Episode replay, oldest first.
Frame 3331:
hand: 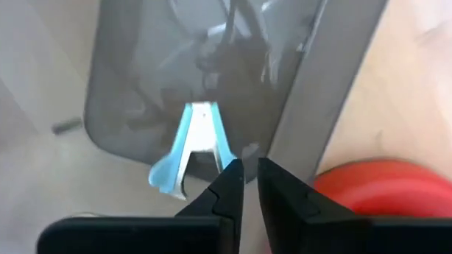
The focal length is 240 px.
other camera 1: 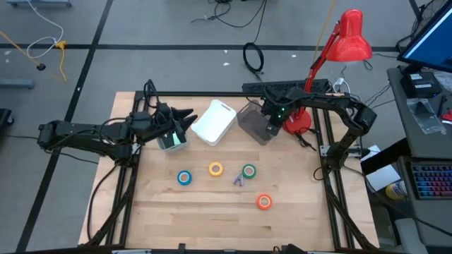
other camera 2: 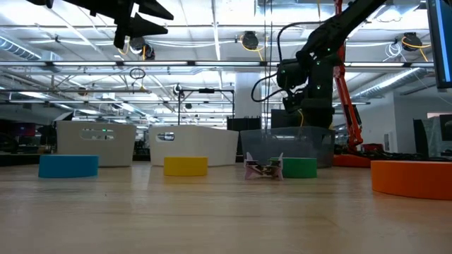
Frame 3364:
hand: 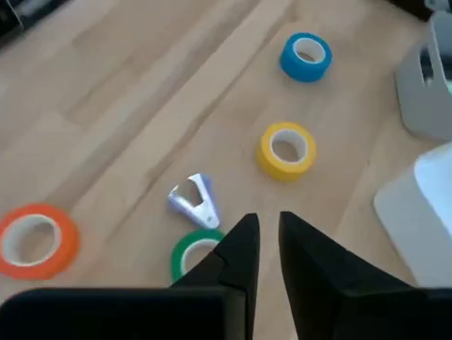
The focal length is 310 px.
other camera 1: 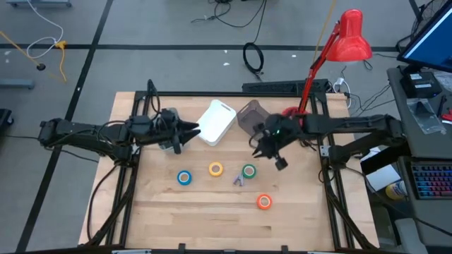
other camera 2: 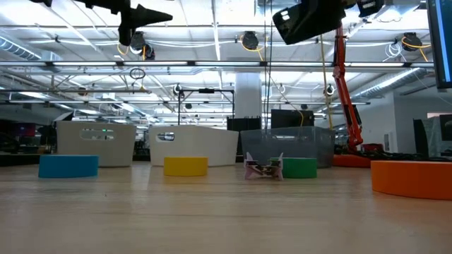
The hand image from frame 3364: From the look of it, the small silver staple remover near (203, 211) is 29.4cm from the camera.
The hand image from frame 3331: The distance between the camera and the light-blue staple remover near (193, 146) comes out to 13.3cm.
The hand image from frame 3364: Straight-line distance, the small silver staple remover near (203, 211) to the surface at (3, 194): 18.5cm.
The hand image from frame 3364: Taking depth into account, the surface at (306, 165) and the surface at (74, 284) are 24.5cm apart.
